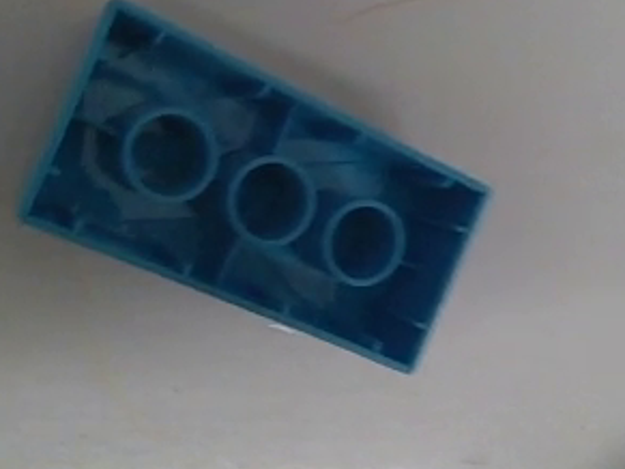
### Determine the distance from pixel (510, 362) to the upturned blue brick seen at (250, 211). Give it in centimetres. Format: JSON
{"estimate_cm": 6.9}

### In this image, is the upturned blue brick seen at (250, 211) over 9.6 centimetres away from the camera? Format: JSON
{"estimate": true}

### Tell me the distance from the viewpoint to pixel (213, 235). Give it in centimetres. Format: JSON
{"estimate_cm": 12.2}

